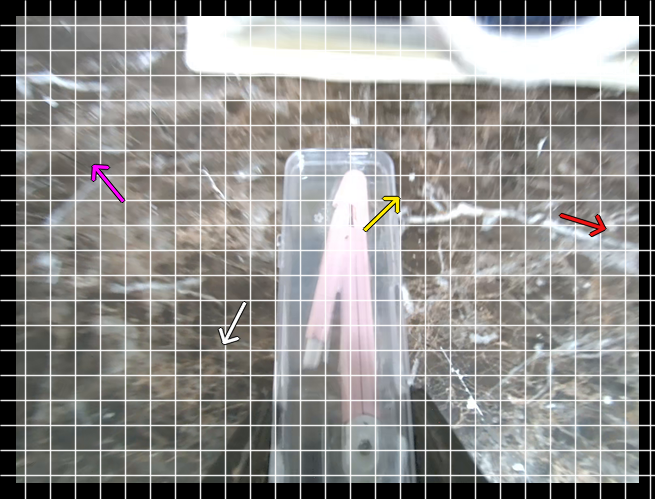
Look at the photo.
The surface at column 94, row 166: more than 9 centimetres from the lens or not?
yep

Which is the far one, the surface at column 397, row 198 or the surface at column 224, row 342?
the surface at column 397, row 198

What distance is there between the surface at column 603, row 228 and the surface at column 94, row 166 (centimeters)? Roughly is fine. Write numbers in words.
thirty-two centimetres

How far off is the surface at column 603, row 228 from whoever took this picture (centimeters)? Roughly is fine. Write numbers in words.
seventeen centimetres

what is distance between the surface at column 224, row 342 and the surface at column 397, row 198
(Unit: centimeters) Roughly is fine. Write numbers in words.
thirteen centimetres

